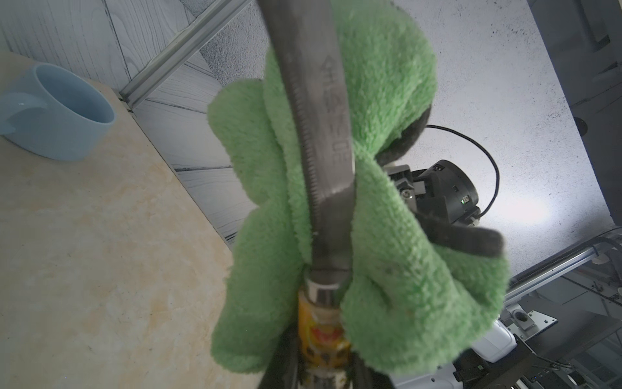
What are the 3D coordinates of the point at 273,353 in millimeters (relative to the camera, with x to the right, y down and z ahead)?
(-14, 45, 70)

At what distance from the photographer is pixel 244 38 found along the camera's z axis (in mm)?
536

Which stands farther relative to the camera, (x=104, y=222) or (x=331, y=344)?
(x=104, y=222)

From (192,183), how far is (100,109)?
0.864ft

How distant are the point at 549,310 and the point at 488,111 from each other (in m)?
0.532

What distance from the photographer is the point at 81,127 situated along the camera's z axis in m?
0.299

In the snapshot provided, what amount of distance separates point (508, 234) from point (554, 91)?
1.147 ft

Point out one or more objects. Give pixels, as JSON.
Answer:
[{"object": "green rag", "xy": [387, 269]}, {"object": "blue mug", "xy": [57, 114]}]

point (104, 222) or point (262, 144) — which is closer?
point (262, 144)

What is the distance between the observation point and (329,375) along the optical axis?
0.067m

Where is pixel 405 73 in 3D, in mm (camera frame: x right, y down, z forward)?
(24, -35, 61)

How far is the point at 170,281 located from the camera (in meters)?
0.380

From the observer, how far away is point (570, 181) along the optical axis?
22.44 inches

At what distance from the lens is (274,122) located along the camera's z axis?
0.211 ft

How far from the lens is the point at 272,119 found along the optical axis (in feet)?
0.214

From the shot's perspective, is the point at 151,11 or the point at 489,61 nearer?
the point at 151,11

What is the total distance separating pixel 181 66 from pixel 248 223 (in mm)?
654

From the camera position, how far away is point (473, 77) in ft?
1.756
